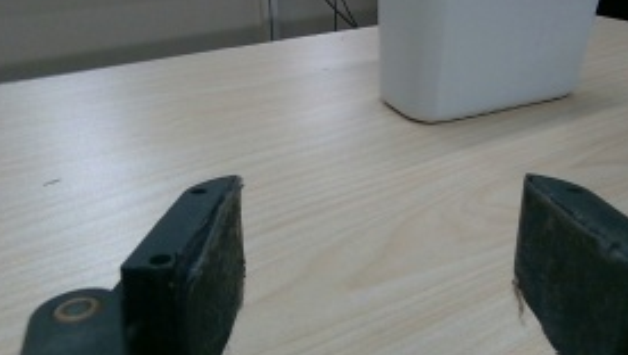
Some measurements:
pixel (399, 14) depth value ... 30.1 centimeters
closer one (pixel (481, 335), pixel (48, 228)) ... Pixel (481, 335)
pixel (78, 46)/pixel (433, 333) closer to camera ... Pixel (433, 333)
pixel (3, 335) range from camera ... 17.8 centimeters
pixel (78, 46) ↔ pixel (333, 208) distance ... 139.4 centimeters
